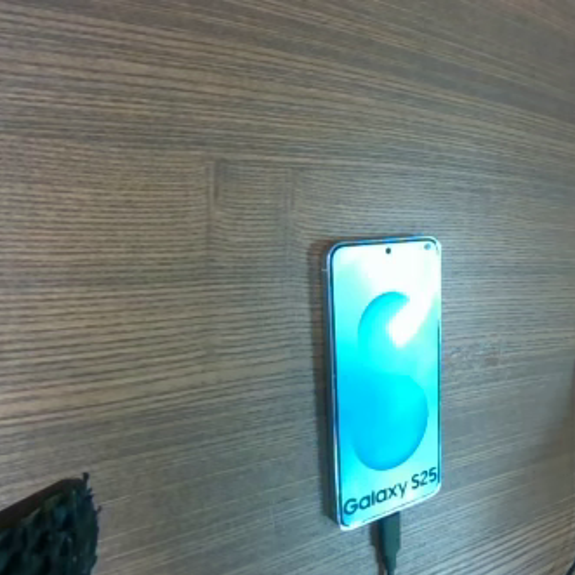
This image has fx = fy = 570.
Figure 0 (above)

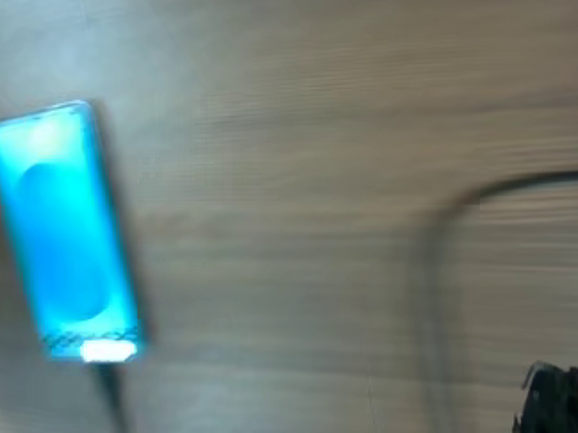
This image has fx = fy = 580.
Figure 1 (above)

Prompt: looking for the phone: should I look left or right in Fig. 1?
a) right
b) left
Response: b)

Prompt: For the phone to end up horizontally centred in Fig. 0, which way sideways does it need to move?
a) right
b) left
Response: b)

